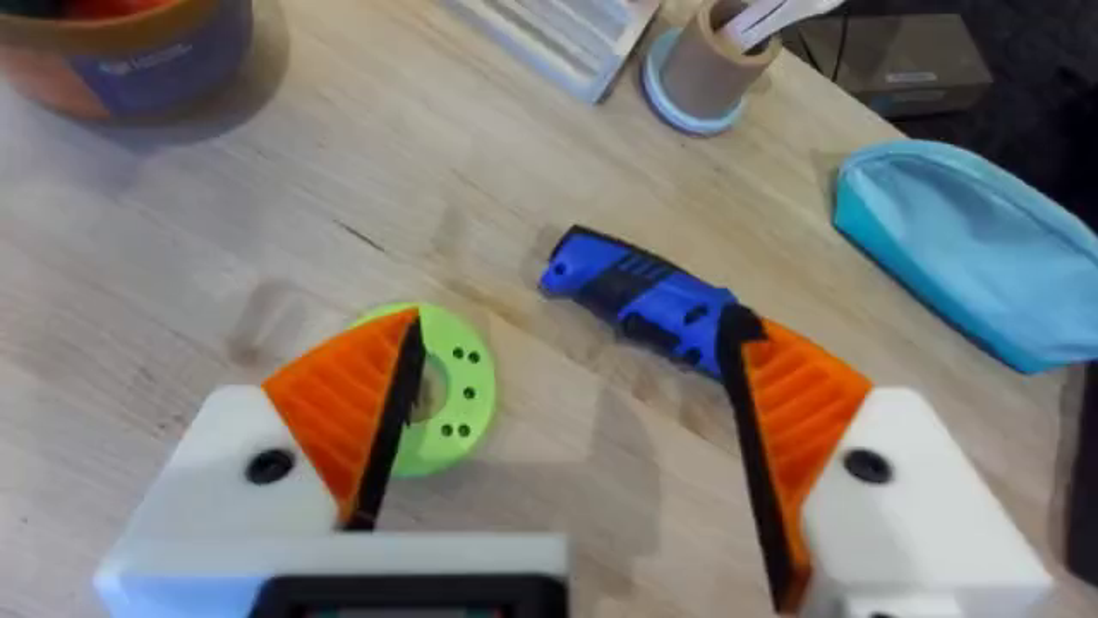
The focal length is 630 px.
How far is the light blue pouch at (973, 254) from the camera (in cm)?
42.1
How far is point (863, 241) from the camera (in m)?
0.46
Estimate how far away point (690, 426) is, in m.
0.38
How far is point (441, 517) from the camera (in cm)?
32.5
